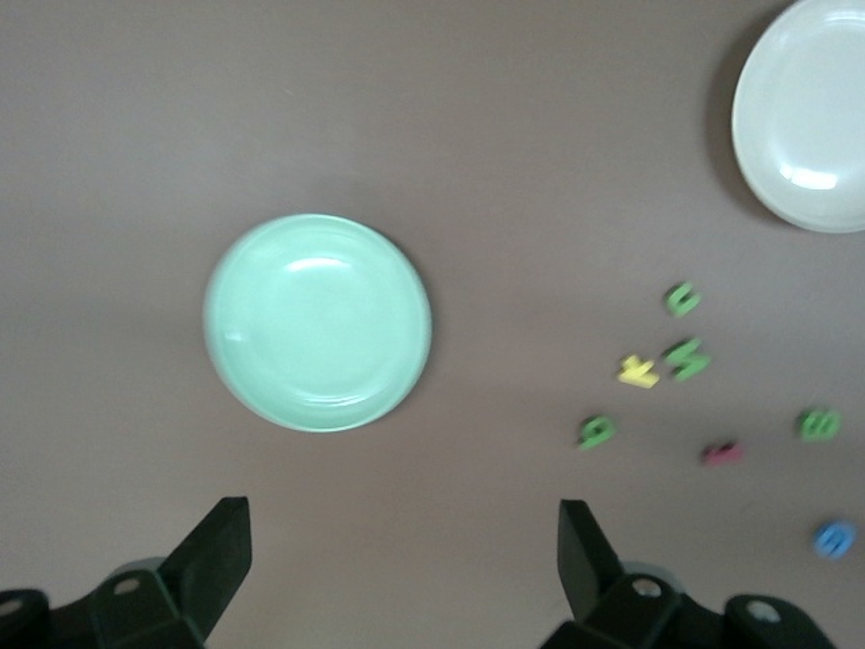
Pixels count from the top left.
Looking through the gripper camera, what's the vertical distance between the gripper's aim line and the green plate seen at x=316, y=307? up 5.4 cm
Left or right: where is the green plate relative to the jaws? left
The green plate: still ahead of the fingertips after they advance 26 cm in the direction they face? True or false? true
